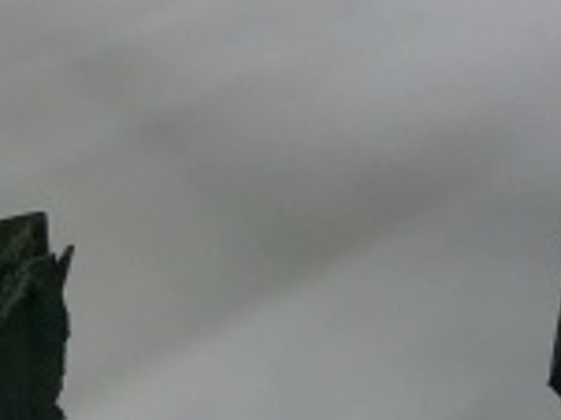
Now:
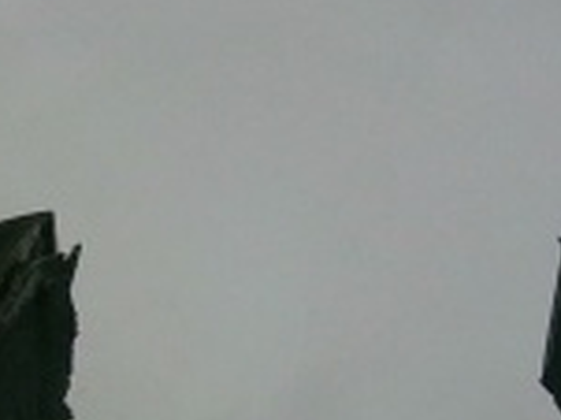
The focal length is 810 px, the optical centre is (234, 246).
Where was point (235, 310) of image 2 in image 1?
[150, 321]
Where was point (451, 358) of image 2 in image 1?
[374, 361]
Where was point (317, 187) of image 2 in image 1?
[235, 187]
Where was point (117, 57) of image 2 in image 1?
[26, 58]
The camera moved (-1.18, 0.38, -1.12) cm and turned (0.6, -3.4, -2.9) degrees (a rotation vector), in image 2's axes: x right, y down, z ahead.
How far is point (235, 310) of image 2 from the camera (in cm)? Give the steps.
Match in image 1: (150, 321)
Lens distortion: small
Corrected for the turn = (150, 321) rotated by (-0.6, 3.4, 2.9) degrees = (194, 326)
Shift in x = 194 - 235 = -41 px
Pixels from centre = 194 - 234 = -40 px
Depth = (focal length * move right - pixels from centre * move ahead) / shift = (810 * (-1.18) - (-40) * (-1.12)) / (-41) = (-955.8 - 44.8) / (-41) = -1000.6 / (-41) = 24.4 cm
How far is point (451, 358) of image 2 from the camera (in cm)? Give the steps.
Match in image 1: (374, 361)
Lens distortion: small
Corrected for the turn = (374, 361) rotated by (-0.6, 3.4, 2.9) degrees = (418, 379)
Shift in x = 418 - 451 = -33 px
Pixels from centre = 418 - 234 = 184 px
Depth = (focal length * move right - pixels from centre * move ahead) / shift = (810 * (-1.18) - 184 * (-1.12)) / (-33) = (-955.8 - (-206.08)) / (-33) = -749.72 / (-33) = 22.7 cm
